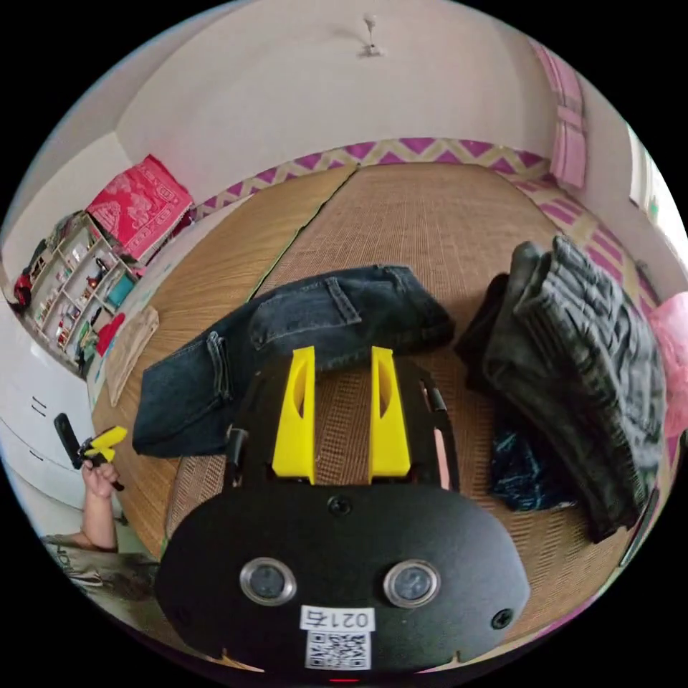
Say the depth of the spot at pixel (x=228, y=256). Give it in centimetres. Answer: 62.1 centimetres
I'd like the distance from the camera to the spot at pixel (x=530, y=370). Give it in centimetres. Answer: 12.3 centimetres
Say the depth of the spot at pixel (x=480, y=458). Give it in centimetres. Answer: 17.0 centimetres
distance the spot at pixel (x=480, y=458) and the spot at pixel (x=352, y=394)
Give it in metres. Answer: 0.163 metres
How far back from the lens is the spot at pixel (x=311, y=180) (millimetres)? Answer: 972 millimetres
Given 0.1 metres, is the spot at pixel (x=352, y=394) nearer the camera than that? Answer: no
